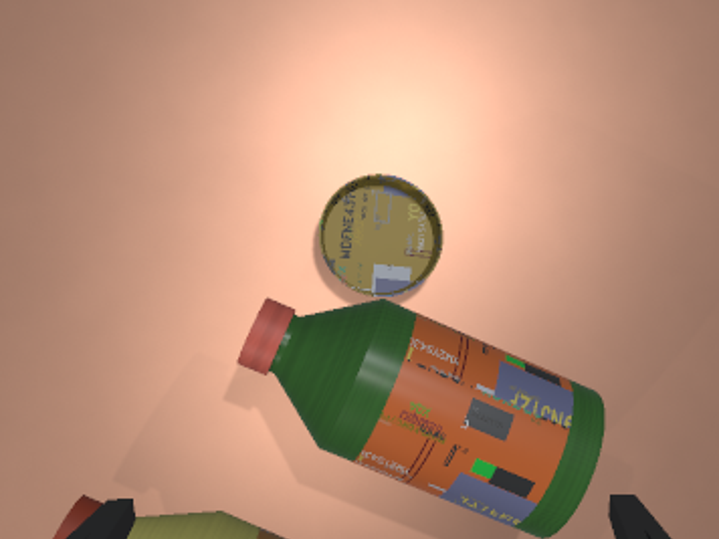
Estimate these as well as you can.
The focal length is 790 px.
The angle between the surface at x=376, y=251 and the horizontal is 0°.
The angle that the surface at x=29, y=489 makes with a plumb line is 90°.
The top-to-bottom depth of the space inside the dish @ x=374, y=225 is 0.9cm.
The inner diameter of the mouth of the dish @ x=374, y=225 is 5.7cm.
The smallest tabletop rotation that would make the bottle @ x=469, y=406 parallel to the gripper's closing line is 23°.
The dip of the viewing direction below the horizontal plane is 78°.
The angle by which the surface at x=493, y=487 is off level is 41°.
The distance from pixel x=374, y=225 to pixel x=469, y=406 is 11.2cm.
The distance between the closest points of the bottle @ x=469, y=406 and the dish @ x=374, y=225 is 1.0cm.
